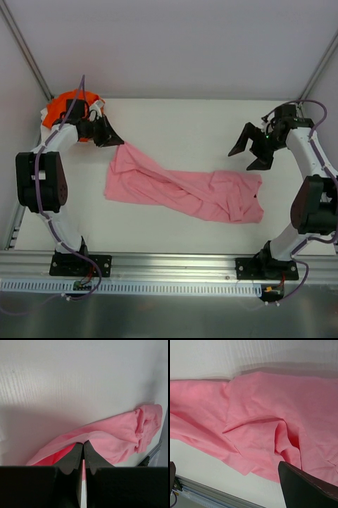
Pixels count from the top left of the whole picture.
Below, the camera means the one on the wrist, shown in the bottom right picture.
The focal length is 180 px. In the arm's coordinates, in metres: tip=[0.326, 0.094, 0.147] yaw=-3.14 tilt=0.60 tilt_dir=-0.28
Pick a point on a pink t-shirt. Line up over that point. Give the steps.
Pink t-shirt: at (264, 419)
Going straight down, the gripper lands at: (275, 409)
Offset right in the image ≈ -0.012 m
Offset up in the image ≈ -0.019 m
Image right, in the arm's axes = (cos(yaw), sin(yaw)) = (cos(-3.14), sin(-3.14)) = (-1.000, -0.002)
Image up, in the arm's axes = (-sin(yaw), cos(yaw)) = (0.002, -1.000)
Move = offset right * image right + offset up * image up = -0.012 * (-1.000, -0.002) + (-0.019) * (0.002, -1.000) = (0.012, 0.019) m
Target = tip + move = (0.326, 0.094) + (0.012, 0.019) = (0.338, 0.113) m
Distance to move = sqrt(0.012^2 + 0.019^2) = 0.022 m
Lined up before moving (within 0.02 m)? 0.022 >= 0.02, so no
